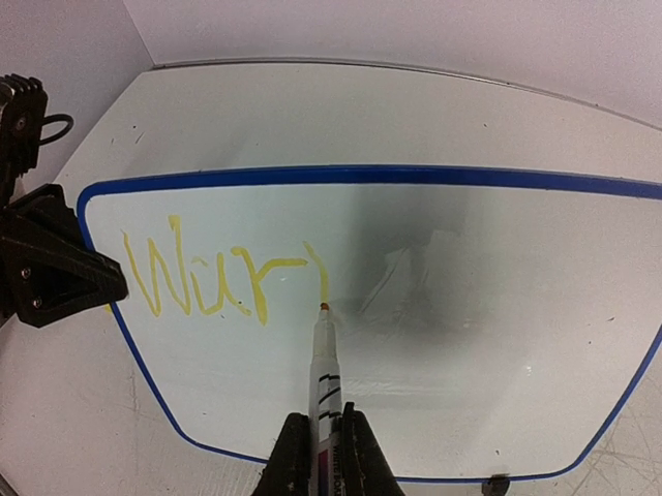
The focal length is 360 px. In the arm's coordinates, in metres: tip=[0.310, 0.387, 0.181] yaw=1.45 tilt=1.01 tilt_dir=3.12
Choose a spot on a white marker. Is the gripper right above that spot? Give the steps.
White marker: pixel (325, 372)
Where the gripper would land: (364, 435)
Offset right in the image ≈ -0.003 m
Offset up in the image ≈ 0.018 m
Image right, in the arm's axes = (cos(yaw), sin(yaw)) = (cos(1.45), sin(1.45)) = (0.121, 0.993)
Image up, in the arm's axes = (-sin(yaw), cos(yaw)) = (-0.993, 0.121)
Move = offset right * image right + offset up * image up = -0.003 * (0.121, 0.993) + 0.018 * (-0.993, 0.121) = (-0.018, -0.001) m
Goal = tip + move = (0.310, 0.387) + (-0.018, -0.001) = (0.292, 0.386) m
Distance to move = sqrt((-0.018)^2 + (-0.001)^2) = 0.018 m
Lined up (within 0.02 m)? 0.018 < 0.02, so yes
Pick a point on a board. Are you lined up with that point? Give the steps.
Board: pixel (467, 311)
Where the gripper would land: (364, 435)
Offset right in the image ≈ 0.052 m
Offset up in the image ≈ 0.044 m
Image right, in the arm's axes = (cos(yaw), sin(yaw)) = (cos(1.45), sin(1.45)) = (0.121, 0.993)
Image up, in the arm's axes = (-sin(yaw), cos(yaw)) = (-0.993, 0.121)
Move = offset right * image right + offset up * image up = 0.052 * (0.121, 0.993) + 0.044 * (-0.993, 0.121) = (-0.037, 0.057) m
Goal = tip + move = (0.310, 0.387) + (-0.037, 0.057) = (0.273, 0.444) m
Distance to move = sqrt((-0.037)^2 + 0.057^2) = 0.068 m
Lined up (within 0.02 m)? 0.068 >= 0.02, so no
